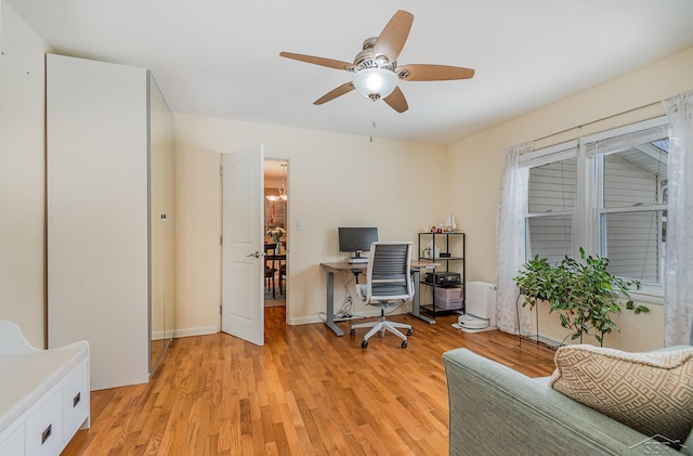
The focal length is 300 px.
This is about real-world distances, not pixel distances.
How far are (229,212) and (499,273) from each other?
316cm

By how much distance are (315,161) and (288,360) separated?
2.35 m

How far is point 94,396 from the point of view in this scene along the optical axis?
6.84ft

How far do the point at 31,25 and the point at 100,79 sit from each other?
0.40m

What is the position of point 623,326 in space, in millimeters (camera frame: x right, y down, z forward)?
(2295, 817, 2521)

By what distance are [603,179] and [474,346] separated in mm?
1954

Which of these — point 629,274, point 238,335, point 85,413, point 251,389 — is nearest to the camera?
point 85,413

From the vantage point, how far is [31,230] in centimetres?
193

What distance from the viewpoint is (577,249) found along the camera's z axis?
9.53 ft

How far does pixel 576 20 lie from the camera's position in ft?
6.03

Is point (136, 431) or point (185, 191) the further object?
point (185, 191)

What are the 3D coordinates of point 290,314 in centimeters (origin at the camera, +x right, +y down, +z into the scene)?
(-69, 107, 375)

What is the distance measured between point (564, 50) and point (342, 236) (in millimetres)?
2698

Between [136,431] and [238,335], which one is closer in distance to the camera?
[136,431]

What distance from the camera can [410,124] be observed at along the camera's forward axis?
12.0ft

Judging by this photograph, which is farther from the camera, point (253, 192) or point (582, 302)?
point (253, 192)

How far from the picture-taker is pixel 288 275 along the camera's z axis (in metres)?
3.77

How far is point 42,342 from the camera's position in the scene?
2037 mm

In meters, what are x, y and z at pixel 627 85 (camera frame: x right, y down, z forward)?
(2.29, -1.17, 2.48)

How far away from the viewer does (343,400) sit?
2.04 meters

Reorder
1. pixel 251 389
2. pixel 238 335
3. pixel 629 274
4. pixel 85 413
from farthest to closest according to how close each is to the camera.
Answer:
pixel 238 335
pixel 629 274
pixel 251 389
pixel 85 413

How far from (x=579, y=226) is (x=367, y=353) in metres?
2.34

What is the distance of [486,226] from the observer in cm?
388
